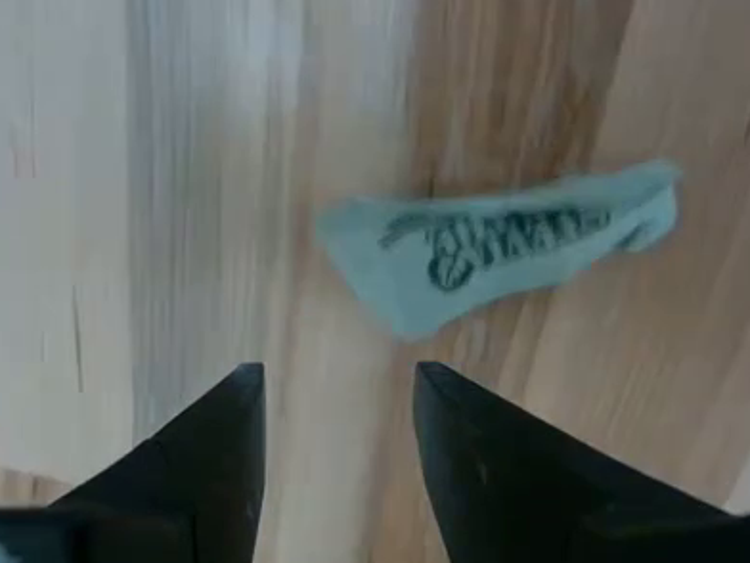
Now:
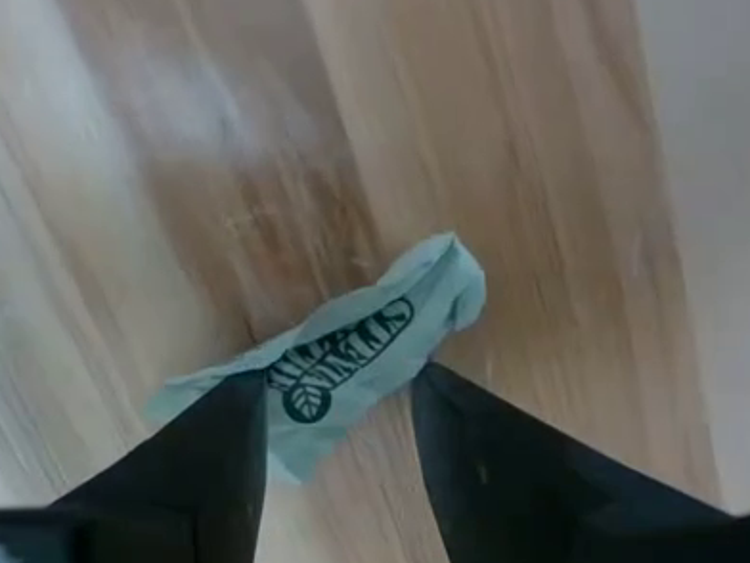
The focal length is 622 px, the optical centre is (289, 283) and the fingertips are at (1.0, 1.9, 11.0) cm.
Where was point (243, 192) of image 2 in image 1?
[498, 64]
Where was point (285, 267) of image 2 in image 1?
[494, 143]
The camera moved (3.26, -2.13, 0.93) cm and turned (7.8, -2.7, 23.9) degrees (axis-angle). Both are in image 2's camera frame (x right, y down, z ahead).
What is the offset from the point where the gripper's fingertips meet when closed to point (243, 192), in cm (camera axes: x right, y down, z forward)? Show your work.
In image 1: (498, 64)
Lens distortion: small
Without the rotation = (498, 64) rotated by (-7.8, 2.7, -23.9) degrees = (433, 82)
Disparity in x = 433 - 243 = 190 px
Pixels from centre = 433 - 289 = 144 px
Depth = (focal length · move right - pixels from centre · move ahead) / disparity = (622 · 3.26 - 144 · 0.93) / 190 = (2027.72 - 133.92) / 190 = 1893.8 / 190 = 10.0 cm
Right of the camera = (x - centre x) · depth / focal length = (243 - 289) · 10.0 / 622 = -0.7 cm
Down from the camera = (y - centre y) · depth / focal length = (192 - 283) · 10.0 / 622 = -1.5 cm
From the fingertips = (right, down, depth) - fingertips = (-0.7, -1.5, 10.0) - (1.0, 1.9, 11.0) = (-1.7, -3.4, -1.0) cm
Between the fingers? no
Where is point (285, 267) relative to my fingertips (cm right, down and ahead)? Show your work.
In image 1: (494, 143)
Lens distortion: small
Without the rotation = (494, 143) rotated by (-7.8, 2.7, -23.9) degrees = (463, 151)
Disparity in x = 463 - 285 = 178 px
Pixels from centre = 463 - 289 = 174 px
Depth = (focal length · move right - pixels from centre · move ahead) / disparity = (622 · 3.26 - 174 · 0.93) / 178 = (2027.72 - 161.82) / 178 = 1865.9 / 178 = 10.5 cm
Right of the camera = (x - centre x) · depth / focal length = (285 - 289) · 10.5 / 622 = -0.1 cm
Down from the camera = (y - centre y) · depth / focal length = (267 - 283) · 10.5 / 622 = -0.3 cm
From the fingertips = (right, down, depth) - fingertips = (-0.1, -0.3, 10.5) - (1.0, 1.9, 11.0) = (-1.1, -2.2, -0.5) cm
Between the fingers? no
